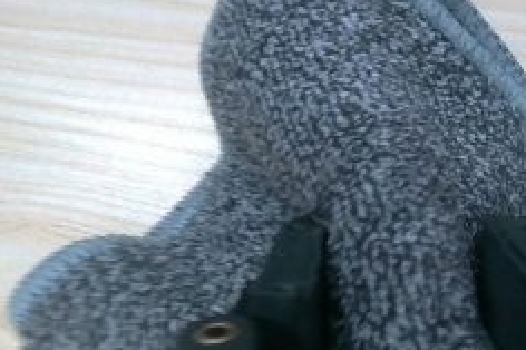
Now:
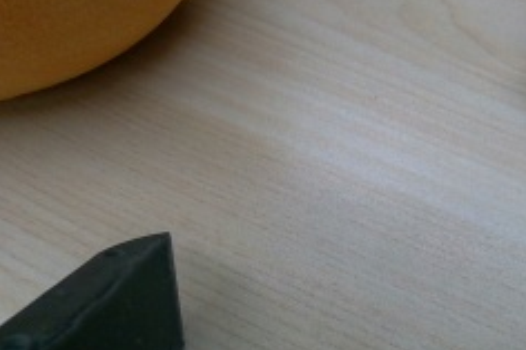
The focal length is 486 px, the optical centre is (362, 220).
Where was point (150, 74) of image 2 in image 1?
out of view
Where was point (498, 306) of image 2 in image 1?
out of view
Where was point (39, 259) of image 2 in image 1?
out of view
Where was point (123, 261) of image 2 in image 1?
on the gripper
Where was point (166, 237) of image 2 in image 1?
out of view
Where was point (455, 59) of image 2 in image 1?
out of view
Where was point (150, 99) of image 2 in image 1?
out of view
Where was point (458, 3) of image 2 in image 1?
out of view
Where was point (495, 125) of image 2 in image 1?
out of view
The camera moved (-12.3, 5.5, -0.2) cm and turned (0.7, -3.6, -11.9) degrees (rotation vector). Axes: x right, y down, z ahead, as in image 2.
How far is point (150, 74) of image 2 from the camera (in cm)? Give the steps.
Match in image 1: out of view, so can't triangulate
Estimated depth ≈ 12.8 cm
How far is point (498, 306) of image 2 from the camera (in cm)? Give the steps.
Match in image 1: out of view, so can't triangulate
Estimated depth ≈ 10.0 cm
